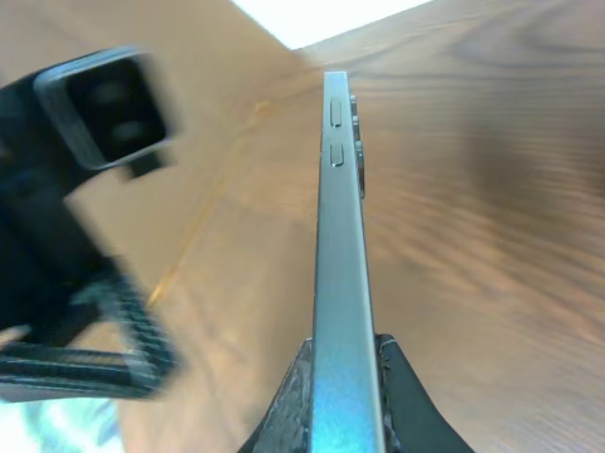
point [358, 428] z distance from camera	0.061 m
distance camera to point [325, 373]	0.066 m
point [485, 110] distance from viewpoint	0.362 m
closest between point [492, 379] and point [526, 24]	point [492, 379]
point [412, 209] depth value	0.384 m
